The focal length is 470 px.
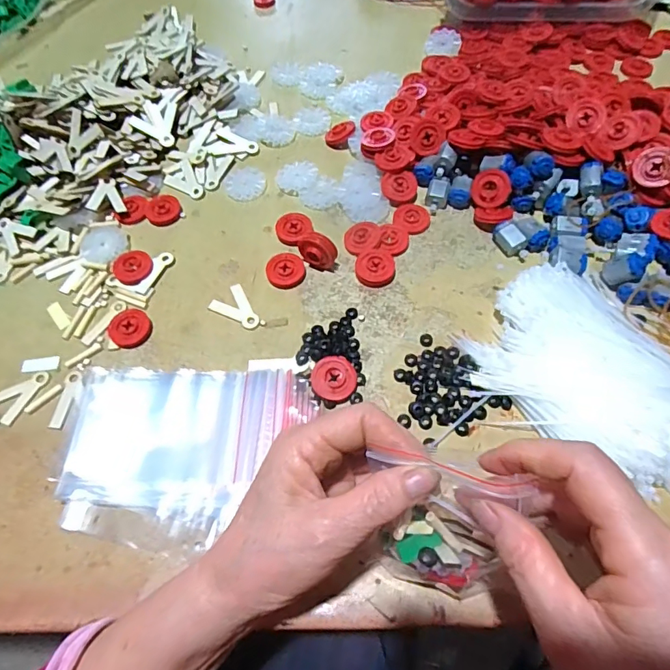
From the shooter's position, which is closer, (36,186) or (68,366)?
(68,366)

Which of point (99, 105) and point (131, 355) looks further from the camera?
point (99, 105)

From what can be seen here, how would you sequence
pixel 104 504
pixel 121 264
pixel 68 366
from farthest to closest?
1. pixel 121 264
2. pixel 68 366
3. pixel 104 504

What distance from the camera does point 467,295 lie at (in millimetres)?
384

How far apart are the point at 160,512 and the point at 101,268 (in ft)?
0.710

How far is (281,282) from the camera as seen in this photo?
0.389 m

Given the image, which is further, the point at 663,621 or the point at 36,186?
the point at 36,186

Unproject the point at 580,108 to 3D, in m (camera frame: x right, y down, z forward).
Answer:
(0.217, -0.200, 0.419)

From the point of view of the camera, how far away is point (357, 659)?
360 mm

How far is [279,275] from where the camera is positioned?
1.284 ft

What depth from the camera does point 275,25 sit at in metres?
0.583

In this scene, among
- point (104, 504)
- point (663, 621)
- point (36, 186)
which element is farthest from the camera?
point (36, 186)

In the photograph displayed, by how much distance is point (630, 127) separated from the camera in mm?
401

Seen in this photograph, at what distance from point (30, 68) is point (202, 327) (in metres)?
0.426

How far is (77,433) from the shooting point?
326 millimetres

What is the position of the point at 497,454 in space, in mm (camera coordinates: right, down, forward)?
(71, 53, 207)

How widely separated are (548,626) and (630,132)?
1.297 feet

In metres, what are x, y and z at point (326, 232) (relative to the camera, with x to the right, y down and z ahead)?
(-0.008, -0.093, 0.422)

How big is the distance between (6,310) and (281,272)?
0.230 metres

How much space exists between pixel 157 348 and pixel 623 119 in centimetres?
43.4

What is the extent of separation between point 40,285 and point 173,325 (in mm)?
130

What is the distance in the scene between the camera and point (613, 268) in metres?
0.371

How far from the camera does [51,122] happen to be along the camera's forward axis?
1.470 feet
